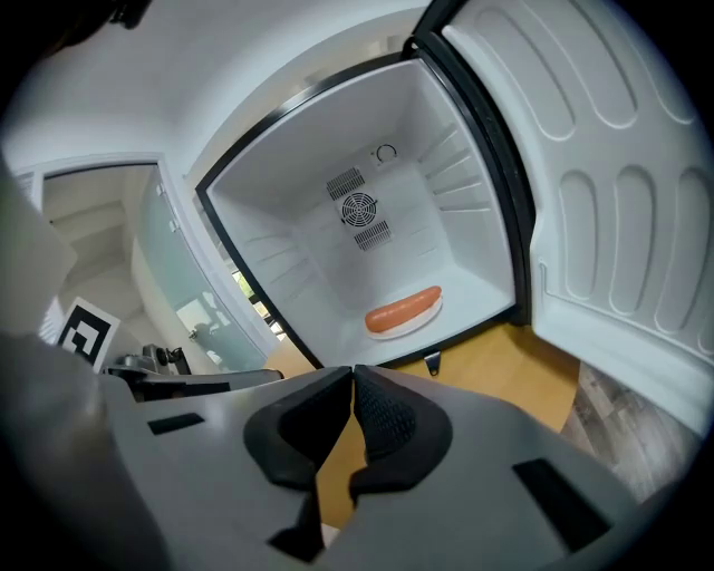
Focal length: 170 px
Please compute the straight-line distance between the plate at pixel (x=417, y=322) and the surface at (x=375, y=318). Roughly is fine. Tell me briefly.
It's about 85mm.
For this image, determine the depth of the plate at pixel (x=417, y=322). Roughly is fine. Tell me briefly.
Close to 313mm.
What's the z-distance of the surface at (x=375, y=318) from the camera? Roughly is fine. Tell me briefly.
The depth is 339mm.
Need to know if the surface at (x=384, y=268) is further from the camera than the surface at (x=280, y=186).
Yes.
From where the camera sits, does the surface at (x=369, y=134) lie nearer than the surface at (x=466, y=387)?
No.
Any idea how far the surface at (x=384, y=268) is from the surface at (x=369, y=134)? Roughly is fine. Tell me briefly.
I'd say 315mm.
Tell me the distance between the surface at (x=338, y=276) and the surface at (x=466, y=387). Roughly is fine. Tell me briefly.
roughly 373mm
